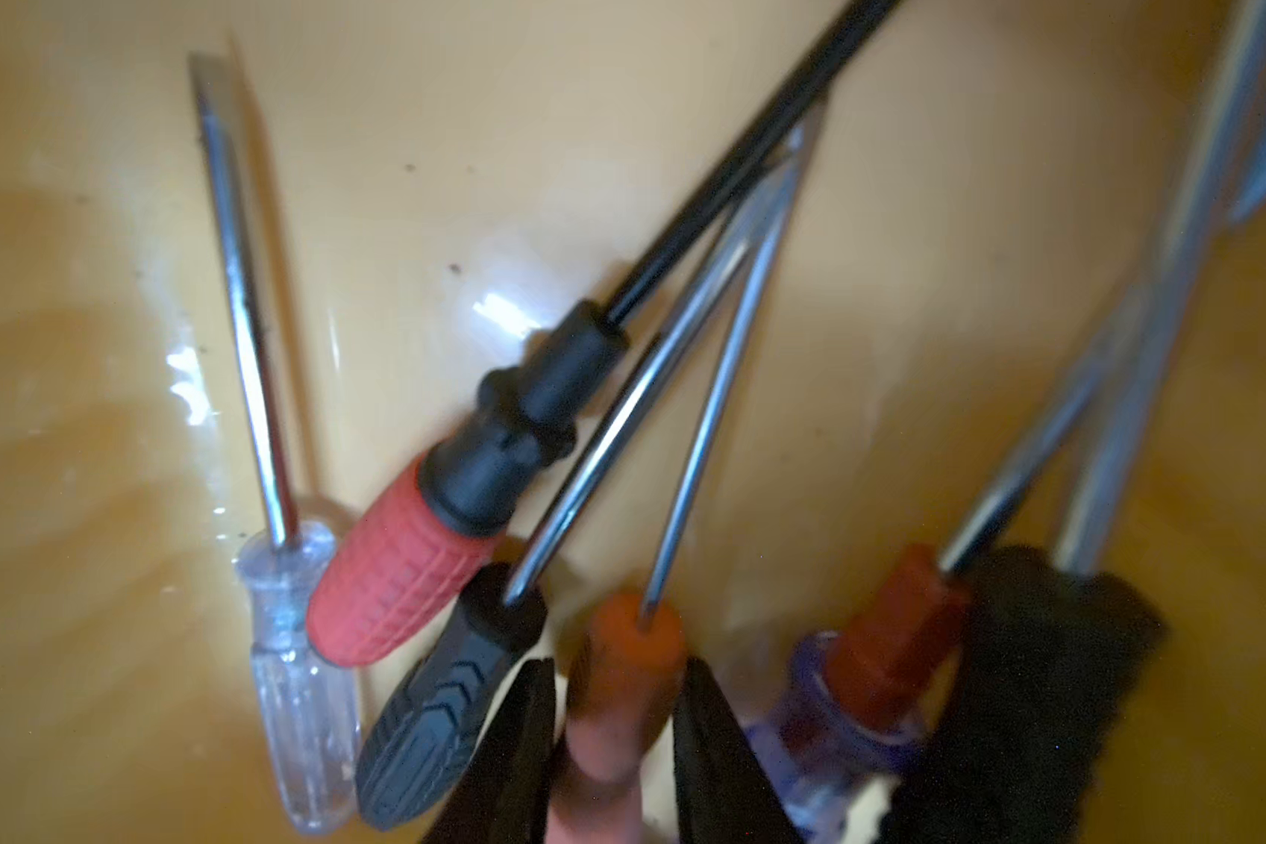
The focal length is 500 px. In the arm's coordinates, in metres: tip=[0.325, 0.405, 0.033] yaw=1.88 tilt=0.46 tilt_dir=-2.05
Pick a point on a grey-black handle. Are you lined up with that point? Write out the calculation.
Grey-black handle: at (442, 712)
Going straight down, the gripper lands at: (599, 685)
Error right in the image ≈ -0.024 m
Error up in the image ≈ 0.000 m
Image right, in the arm's axes = (cos(yaw), sin(yaw)) = (cos(1.88), sin(1.88)) = (-0.304, 0.953)
Image up, in the arm's axes = (-sin(yaw), cos(yaw)) = (-0.953, -0.304)
Move = error right * image right + error up * image up = -0.024 * (-0.304, 0.953) + 0.000 * (-0.953, -0.304) = (0.007, -0.023) m
Goal = tip + move = (0.325, 0.405) + (0.007, -0.023) = (0.332, 0.382) m
Length of the move = sqrt(0.007^2 + (-0.023)^2) = 0.024 m
Lined up (within 0.02 m)? 0.024 >= 0.02, so no
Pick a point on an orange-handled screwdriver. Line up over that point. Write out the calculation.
Orange-handled screwdriver: at (624, 648)
Going straight down, the gripper lands at: (599, 685)
Error right in the image ≈ 0.006 m
Error up in the image ≈ 0.013 m
Image right, in the arm's axes = (cos(yaw), sin(yaw)) = (cos(1.88), sin(1.88)) = (-0.304, 0.953)
Image up, in the arm's axes = (-sin(yaw), cos(yaw)) = (-0.953, -0.304)
Move = error right * image right + error up * image up = 0.006 * (-0.304, 0.953) + 0.013 * (-0.953, -0.304) = (-0.014, 0.002) m
Goal = tip + move = (0.325, 0.405) + (-0.014, 0.002) = (0.311, 0.407) m
Length of the move = sqrt((-0.014)^2 + 0.002^2) = 0.014 m
Lined up already (within 0.02 m)? 0.014 < 0.02, so yes
